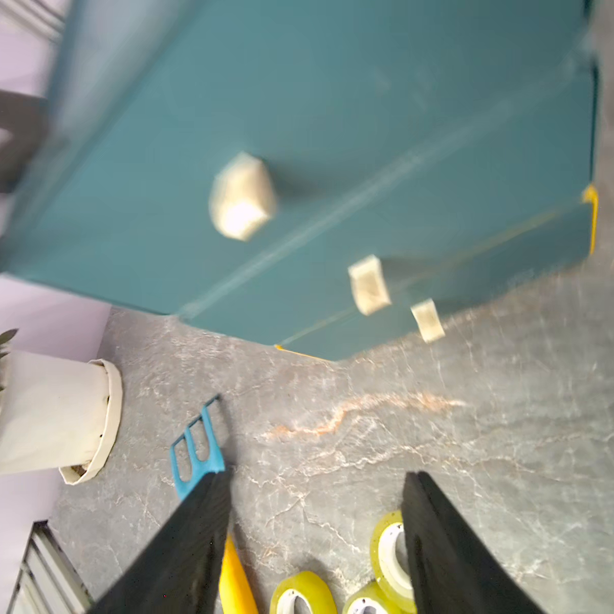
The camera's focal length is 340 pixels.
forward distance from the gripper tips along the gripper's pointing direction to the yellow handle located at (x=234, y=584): 8.6 cm
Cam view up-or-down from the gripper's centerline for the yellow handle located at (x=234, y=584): down
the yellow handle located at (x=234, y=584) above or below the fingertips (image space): below
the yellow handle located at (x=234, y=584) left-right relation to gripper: left
